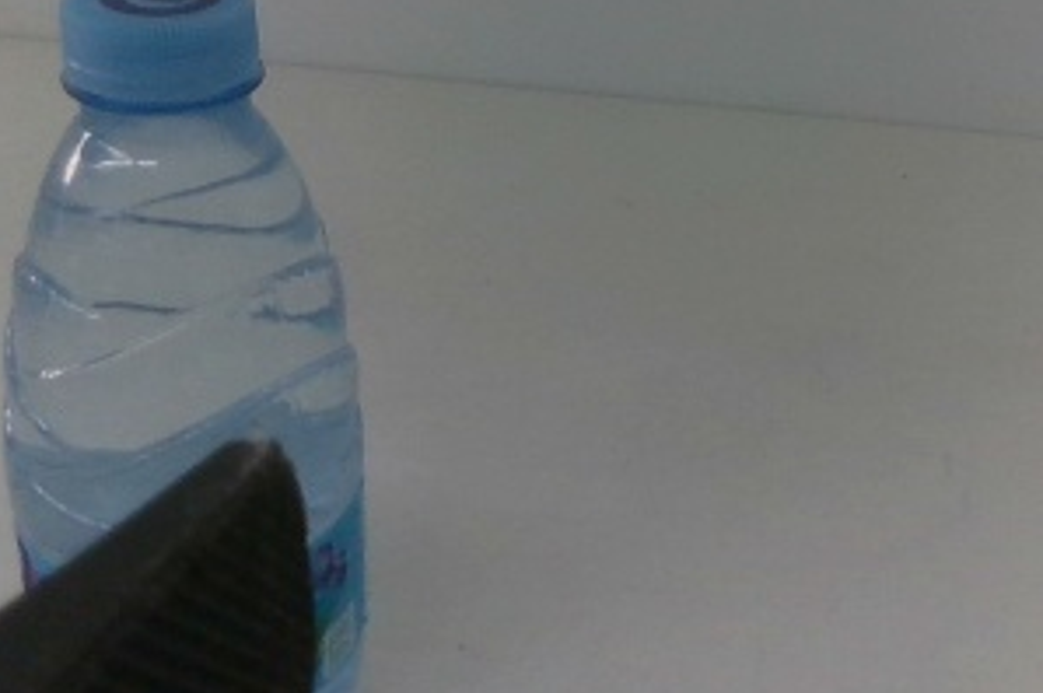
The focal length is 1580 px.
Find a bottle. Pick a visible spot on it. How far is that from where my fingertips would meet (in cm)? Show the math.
Where the fingertips would meet: at (784, 571), depth ≈ 11.9 cm
Bottle: at (176, 351), depth ≈ 27.6 cm
Ahead = object depth − fingertip depth = 27.6 − 11.9 = 15.7 cm
Right of the fingertips ≈ -9.6 cm
Down from the fingertips ≈ 0.4 cm
Straight-line distance = √(ahead² + right² + down²) = √(15.7² + (-9.6)² + 0.4²) = 18.4 cm
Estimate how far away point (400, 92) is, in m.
0.646
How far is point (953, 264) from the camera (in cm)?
55.3
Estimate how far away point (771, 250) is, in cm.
55.0
